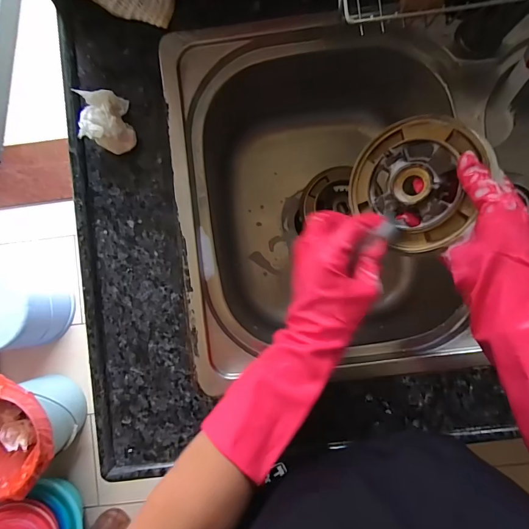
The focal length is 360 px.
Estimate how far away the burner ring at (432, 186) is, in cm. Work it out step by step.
Endpoints: (485, 141), (395, 249)
Real size ≈ 13.8 cm
Apparent size = √((485 − 395)² + (249 − 141)²) = 141 px
Distance from the camera = focal length × real size ÷ apparent size = 360 × 13.8 ÷ 141 = 35.2 cm
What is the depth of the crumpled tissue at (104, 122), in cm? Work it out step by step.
Endpoints: (108, 89), (108, 151)
Real size ≈ 6.7 cm
Apparent size = 151 − 89 = 62 px
Distance from the camera = focal length × real size ÷ apparent size = 360 × 6.7 ÷ 62 = 38.9 cm
